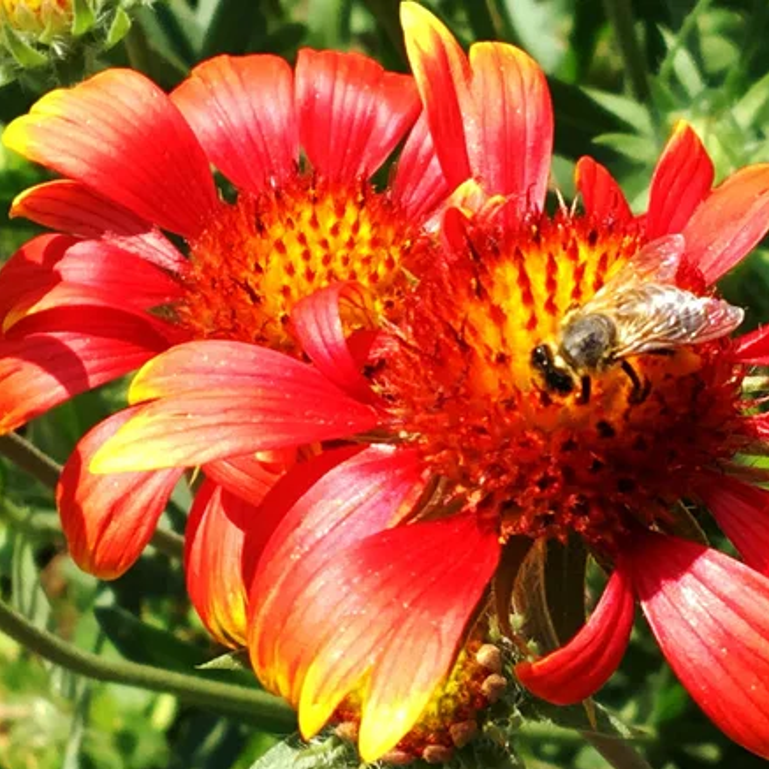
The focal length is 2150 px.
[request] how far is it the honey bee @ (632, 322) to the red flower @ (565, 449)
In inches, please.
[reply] 0.4 inches.
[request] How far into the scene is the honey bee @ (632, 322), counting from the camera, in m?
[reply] 0.151 metres.
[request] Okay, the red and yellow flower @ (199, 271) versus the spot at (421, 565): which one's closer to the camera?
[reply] The spot at (421, 565).
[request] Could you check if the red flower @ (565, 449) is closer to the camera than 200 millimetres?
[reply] Yes.
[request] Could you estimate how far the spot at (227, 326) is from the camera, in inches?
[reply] 6.7 inches.
